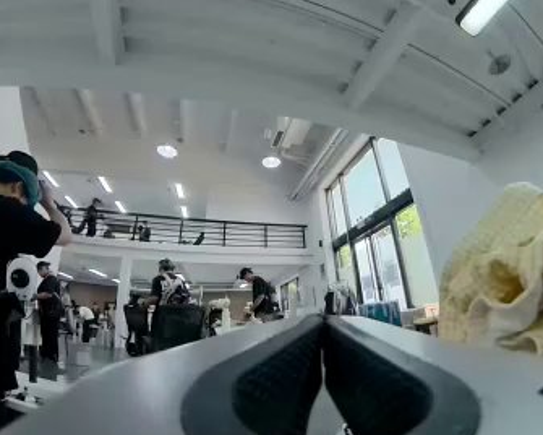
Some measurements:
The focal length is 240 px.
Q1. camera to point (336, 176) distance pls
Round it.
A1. About 25 feet

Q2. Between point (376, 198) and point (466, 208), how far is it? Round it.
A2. About 9 feet

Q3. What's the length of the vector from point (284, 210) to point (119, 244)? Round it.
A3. About 18 feet

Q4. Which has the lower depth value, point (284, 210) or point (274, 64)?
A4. Point (274, 64)

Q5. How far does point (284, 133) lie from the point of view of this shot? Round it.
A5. About 21 feet

